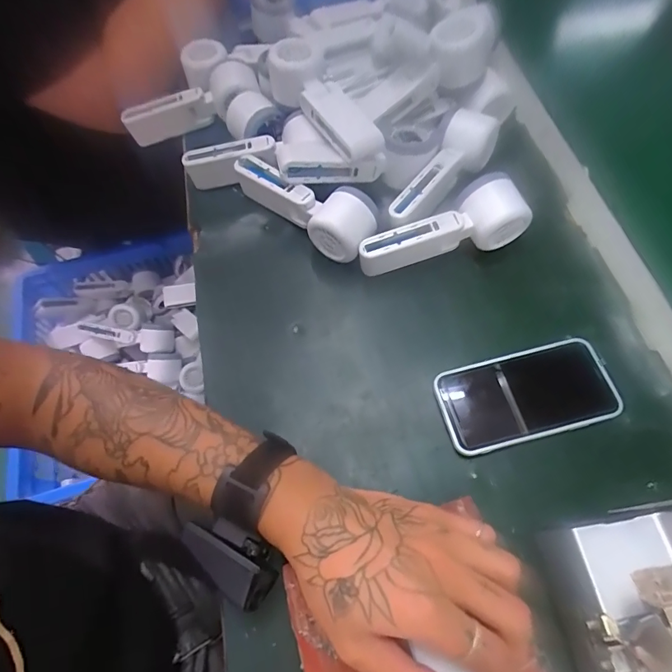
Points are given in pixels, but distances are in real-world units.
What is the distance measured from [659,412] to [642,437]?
27 mm

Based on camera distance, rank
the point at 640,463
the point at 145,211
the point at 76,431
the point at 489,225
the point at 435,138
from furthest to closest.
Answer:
the point at 145,211, the point at 435,138, the point at 489,225, the point at 640,463, the point at 76,431

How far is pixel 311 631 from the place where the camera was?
0.921ft

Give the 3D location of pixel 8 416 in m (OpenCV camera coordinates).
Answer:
(-0.224, 0.055, 0.296)

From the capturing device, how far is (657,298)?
41.6 cm

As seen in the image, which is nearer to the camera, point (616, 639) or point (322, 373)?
point (616, 639)

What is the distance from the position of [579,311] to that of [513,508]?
0.187 m

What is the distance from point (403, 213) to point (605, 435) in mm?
258

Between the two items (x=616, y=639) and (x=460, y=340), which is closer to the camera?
(x=616, y=639)

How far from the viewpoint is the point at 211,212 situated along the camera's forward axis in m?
0.513

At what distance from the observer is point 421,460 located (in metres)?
0.358

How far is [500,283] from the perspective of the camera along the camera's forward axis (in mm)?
411

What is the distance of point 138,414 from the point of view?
0.303 metres

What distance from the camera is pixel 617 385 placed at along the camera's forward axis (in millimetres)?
368

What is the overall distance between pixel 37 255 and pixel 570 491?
948 mm

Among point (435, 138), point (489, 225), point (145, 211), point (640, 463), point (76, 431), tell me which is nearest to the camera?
point (76, 431)

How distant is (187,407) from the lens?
319 millimetres

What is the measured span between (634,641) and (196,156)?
510mm

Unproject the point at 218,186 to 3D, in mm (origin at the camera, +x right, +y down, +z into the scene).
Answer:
(-131, -167, 483)

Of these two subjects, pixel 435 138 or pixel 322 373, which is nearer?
pixel 322 373

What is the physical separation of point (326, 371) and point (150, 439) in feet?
0.520

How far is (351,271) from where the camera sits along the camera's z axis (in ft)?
1.429

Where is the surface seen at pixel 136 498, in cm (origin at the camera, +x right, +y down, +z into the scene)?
(-22.0, 18.0, 47.9)
